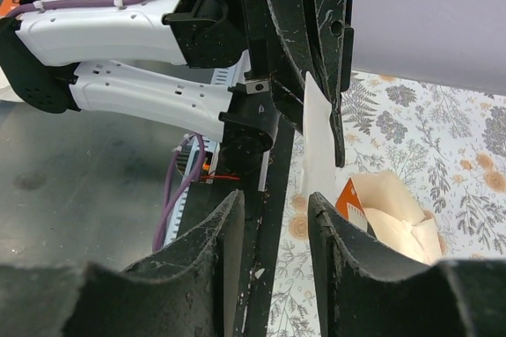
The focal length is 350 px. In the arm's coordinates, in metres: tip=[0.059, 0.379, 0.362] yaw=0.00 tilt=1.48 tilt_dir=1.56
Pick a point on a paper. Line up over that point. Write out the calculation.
Paper: pixel (318, 112)
Where the gripper would land: (247, 326)
Offset right in the picture ≈ 0.026 m
Offset up in the picture ≈ 0.063 m
Picture right, in the arm's axes = (cos(yaw), sin(yaw)) = (cos(0.00), sin(0.00)) = (1.000, 0.000)
Picture up, in the arm's axes = (-sin(yaw), cos(yaw)) = (0.000, 1.000)
Move = offset right × picture right + offset up × picture up = 0.026 × (1.000, 0.000) + 0.063 × (0.000, 1.000) = (0.026, 0.063) m
New position = tip + move = (0.059, 0.379) + (0.026, 0.063) = (0.085, 0.442) m
Length of the move = √(0.026² + 0.063²) = 0.068 m
Lined up already (within 0.02 m)? 0.068 ≥ 0.02, so no
